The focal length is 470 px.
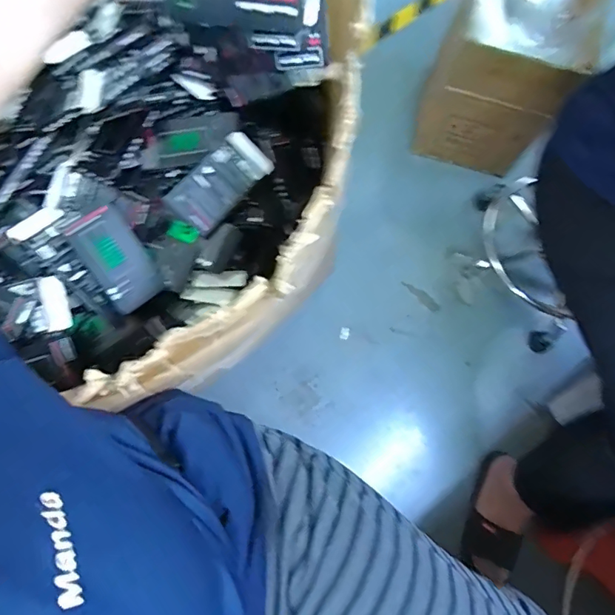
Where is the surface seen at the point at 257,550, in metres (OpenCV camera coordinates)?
(-0.040, 0.191, 0.376)

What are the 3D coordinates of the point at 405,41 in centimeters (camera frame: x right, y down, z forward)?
(25.0, -68.3, 119.9)

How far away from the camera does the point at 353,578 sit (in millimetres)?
408

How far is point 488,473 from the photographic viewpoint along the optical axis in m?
0.905

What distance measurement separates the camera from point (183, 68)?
679 mm

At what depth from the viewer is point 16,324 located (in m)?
0.573

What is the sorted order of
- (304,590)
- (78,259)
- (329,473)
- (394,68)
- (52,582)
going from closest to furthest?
(52,582)
(304,590)
(329,473)
(78,259)
(394,68)

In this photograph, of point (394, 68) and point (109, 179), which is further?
point (394, 68)

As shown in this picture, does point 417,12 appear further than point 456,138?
Yes

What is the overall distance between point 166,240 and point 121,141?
0.167m

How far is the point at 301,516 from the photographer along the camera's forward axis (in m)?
0.419

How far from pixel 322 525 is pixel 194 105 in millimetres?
618

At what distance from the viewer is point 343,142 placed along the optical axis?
0.394 m

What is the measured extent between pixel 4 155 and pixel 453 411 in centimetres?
89.5

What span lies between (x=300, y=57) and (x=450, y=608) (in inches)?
17.98

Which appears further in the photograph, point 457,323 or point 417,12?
point 417,12

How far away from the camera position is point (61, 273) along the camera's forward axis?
0.615m

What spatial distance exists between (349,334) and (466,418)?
0.941 feet

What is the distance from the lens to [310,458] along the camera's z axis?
478mm

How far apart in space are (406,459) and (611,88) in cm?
70.3

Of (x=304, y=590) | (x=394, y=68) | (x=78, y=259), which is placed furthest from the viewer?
(x=394, y=68)

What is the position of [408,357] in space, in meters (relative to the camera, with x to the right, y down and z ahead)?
(0.207, 0.103, 0.987)

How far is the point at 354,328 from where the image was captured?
3.303ft
